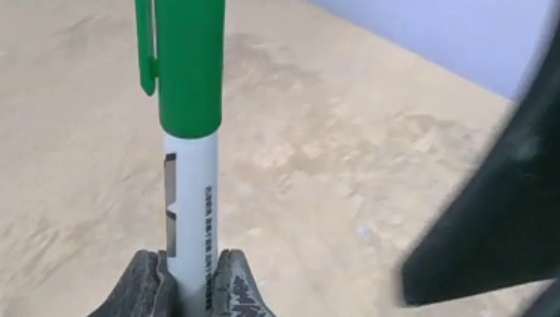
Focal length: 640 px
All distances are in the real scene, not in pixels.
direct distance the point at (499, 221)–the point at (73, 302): 30.6 centimeters.
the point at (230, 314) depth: 10.1 centimeters.
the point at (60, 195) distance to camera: 46.3 centimeters.
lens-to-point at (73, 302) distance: 40.6 centimeters.
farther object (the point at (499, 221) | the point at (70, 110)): The point at (70, 110).
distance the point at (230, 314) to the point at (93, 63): 51.1 centimeters.
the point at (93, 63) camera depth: 57.2 centimeters.
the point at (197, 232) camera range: 11.9 centimeters.
